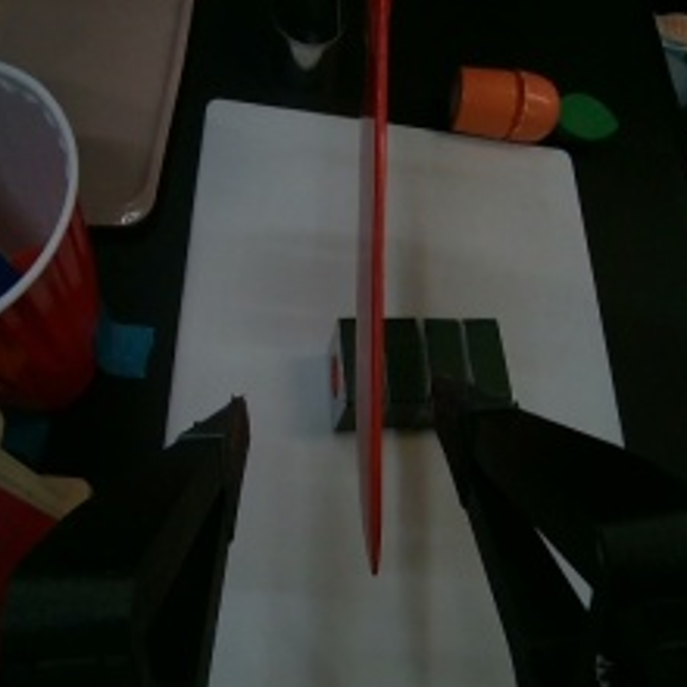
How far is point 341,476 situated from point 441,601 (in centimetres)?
7.6

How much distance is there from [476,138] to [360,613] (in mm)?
283

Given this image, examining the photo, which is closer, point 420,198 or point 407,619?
point 407,619

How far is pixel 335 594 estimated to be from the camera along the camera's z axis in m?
0.264

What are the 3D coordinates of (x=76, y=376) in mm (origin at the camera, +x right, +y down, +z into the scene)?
(-146, 13, 258)

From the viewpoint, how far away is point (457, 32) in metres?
0.431

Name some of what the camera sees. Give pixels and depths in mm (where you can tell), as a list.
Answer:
- cup (14, 210): 254 mm
- sushi (432, 373)
- board (276, 242): 329 mm
- knife (379, 242)

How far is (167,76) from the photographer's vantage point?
36.7 centimetres

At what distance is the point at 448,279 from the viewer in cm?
34.3

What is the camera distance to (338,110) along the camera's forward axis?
1.239 feet

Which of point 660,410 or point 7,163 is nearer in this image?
point 7,163

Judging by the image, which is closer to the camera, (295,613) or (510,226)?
(295,613)

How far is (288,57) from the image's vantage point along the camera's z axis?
0.368 meters

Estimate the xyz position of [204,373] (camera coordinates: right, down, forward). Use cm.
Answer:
(-8.5, 1.4, 29.2)

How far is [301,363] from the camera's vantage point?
0.303 metres

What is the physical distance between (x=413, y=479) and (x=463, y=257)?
5.16 inches

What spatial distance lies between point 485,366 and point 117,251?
0.241m

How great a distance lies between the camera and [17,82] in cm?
21.3
